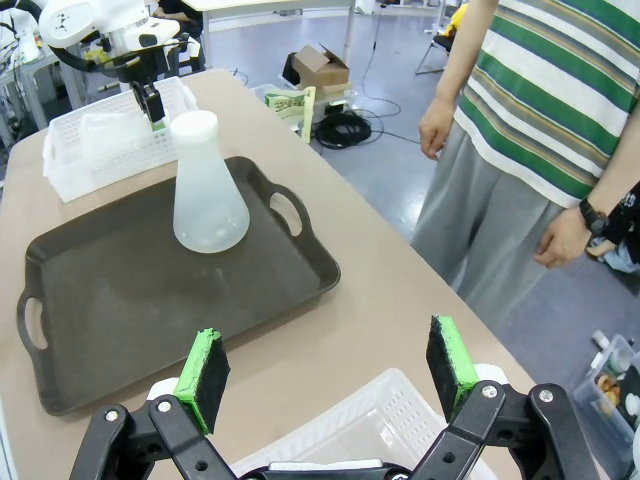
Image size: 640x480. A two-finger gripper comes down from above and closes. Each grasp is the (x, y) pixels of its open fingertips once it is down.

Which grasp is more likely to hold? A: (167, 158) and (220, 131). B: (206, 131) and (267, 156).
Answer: A

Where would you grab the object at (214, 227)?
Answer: [[166, 162], [231, 136]]

